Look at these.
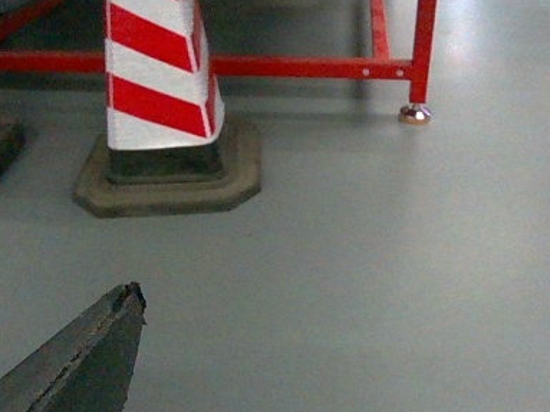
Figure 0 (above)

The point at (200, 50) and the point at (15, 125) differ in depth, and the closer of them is the point at (200, 50).
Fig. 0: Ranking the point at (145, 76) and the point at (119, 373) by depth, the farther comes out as the point at (145, 76).
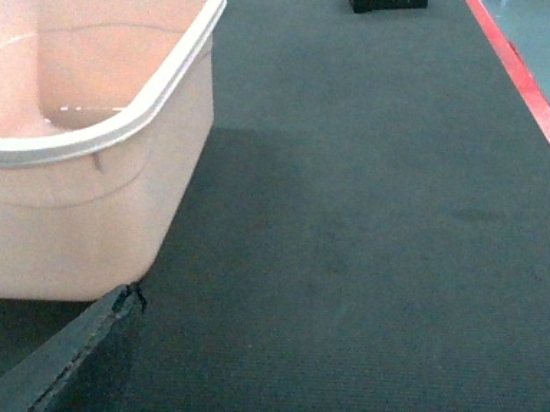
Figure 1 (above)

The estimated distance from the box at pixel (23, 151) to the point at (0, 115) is 12 inches.
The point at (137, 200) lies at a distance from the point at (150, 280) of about 3 inches.
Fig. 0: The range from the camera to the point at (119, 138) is 44 inches.
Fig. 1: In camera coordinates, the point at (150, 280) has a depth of 17 inches.
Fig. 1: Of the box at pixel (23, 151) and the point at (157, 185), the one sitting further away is the point at (157, 185).
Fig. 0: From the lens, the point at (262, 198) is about 45 inches away.
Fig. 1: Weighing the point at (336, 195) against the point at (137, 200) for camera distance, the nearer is the point at (137, 200).
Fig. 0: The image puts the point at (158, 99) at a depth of 43 inches.
